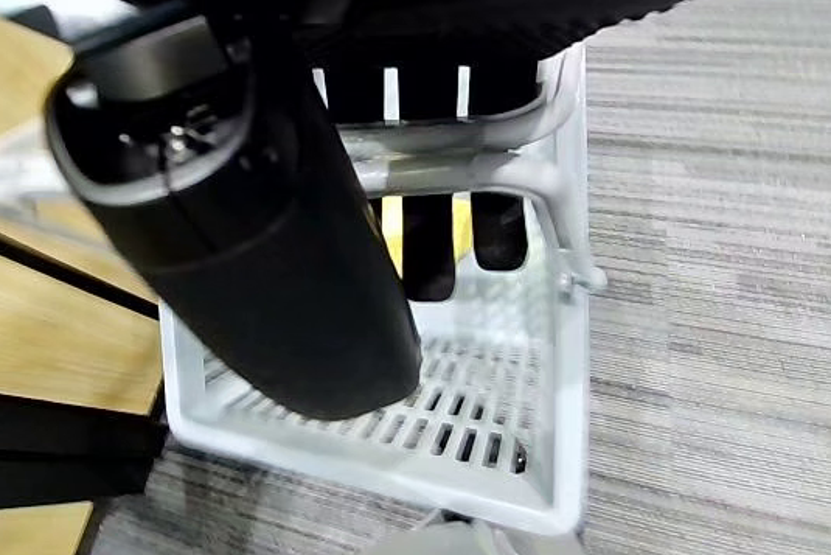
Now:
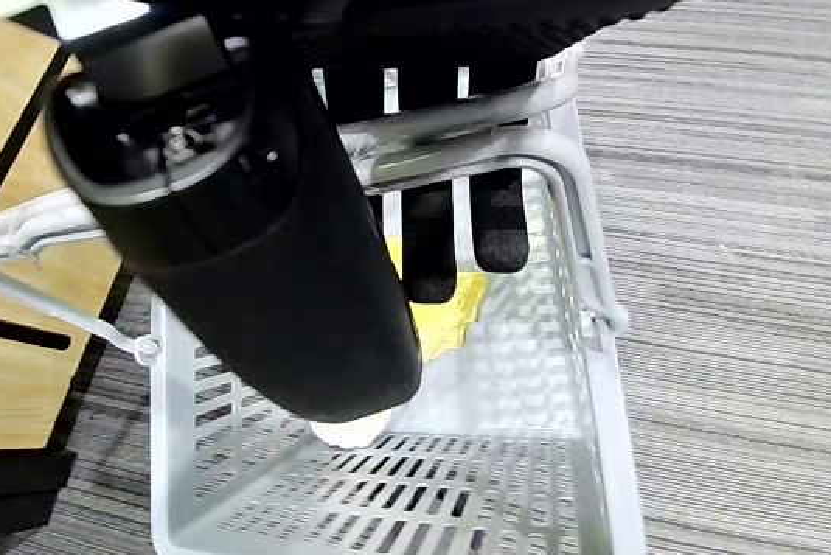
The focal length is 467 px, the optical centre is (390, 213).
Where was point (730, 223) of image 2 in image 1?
out of view
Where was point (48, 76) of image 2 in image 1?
hidden
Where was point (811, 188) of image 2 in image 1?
out of view
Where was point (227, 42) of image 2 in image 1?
on the gripper
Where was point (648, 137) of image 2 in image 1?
[755, 125]
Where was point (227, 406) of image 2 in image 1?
hidden
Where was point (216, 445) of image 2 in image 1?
hidden
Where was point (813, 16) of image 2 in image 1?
out of view
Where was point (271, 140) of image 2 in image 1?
on the gripper
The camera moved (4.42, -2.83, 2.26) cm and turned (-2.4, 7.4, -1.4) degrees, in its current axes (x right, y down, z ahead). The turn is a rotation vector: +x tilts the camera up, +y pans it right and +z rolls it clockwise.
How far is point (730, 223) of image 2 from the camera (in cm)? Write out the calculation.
Match in image 1: out of view, so can't triangulate
Depth ≈ 59.8 cm
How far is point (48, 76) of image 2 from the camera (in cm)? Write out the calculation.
Match in image 1: hidden, so can't triangulate
Depth ≈ 48.0 cm
